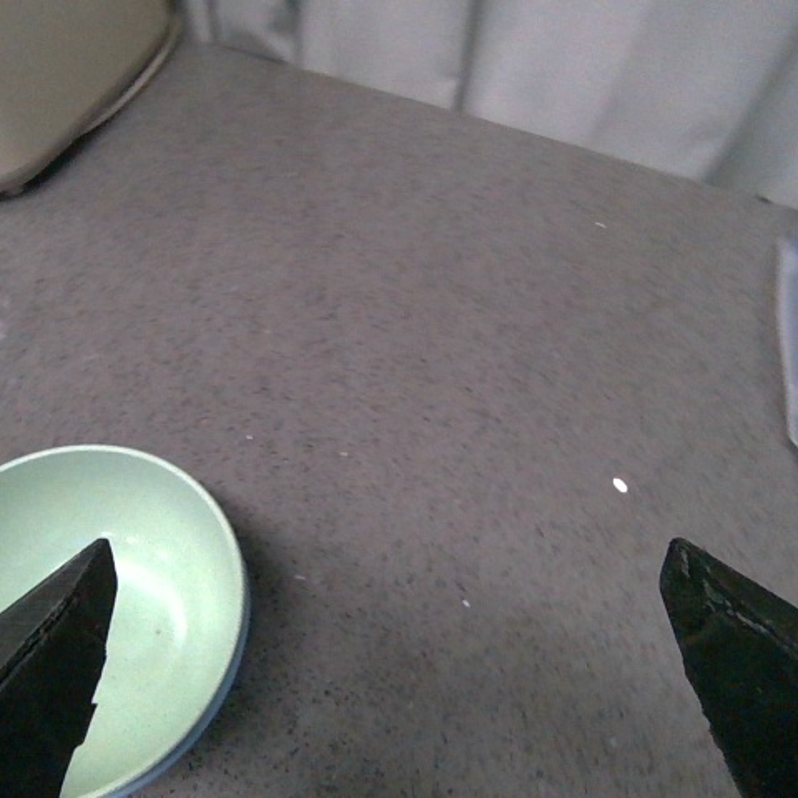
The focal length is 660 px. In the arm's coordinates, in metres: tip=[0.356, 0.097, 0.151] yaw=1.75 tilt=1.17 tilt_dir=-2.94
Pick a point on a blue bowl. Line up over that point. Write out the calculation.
Blue bowl: at (218, 694)
Where the gripper would land: (354, 770)
Error right in the picture: about -0.048 m
Error up in the picture: about 0.016 m
Picture right, in the arm's axes = (cos(yaw), sin(yaw)) = (cos(1.75), sin(1.75)) = (-0.178, 0.984)
Picture up, in the arm's axes = (-sin(yaw), cos(yaw)) = (-0.984, -0.178)
Move = error right * picture right + error up * picture up = -0.048 * (-0.178, 0.984) + 0.016 * (-0.984, -0.178) = (-0.007, -0.050) m
New position = tip + move = (0.356, 0.097) + (-0.007, -0.050) = (0.349, 0.047) m
Distance to move = sqrt((-0.007)^2 + (-0.050)^2) = 0.050 m
Lined up already (within 0.02 m)? 0.050 >= 0.02, so no
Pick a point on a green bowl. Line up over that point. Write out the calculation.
Green bowl: at (5, 574)
Where the gripper would land: (354, 770)
Error right in the picture: about -0.153 m
Error up in the picture: about 0.071 m
Picture right, in the arm's axes = (cos(yaw), sin(yaw)) = (cos(1.75), sin(1.75)) = (-0.178, 0.984)
Picture up, in the arm's axes = (-sin(yaw), cos(yaw)) = (-0.984, -0.178)
Move = error right * picture right + error up * picture up = -0.153 * (-0.178, 0.984) + 0.071 * (-0.984, -0.178) = (-0.043, -0.163) m
New position = tip + move = (0.356, 0.097) + (-0.043, -0.163) = (0.313, -0.066) m
Distance to move = sqrt((-0.043)^2 + (-0.163)^2) = 0.169 m
Lined up already (within 0.02 m)? 0.169 >= 0.02, so no
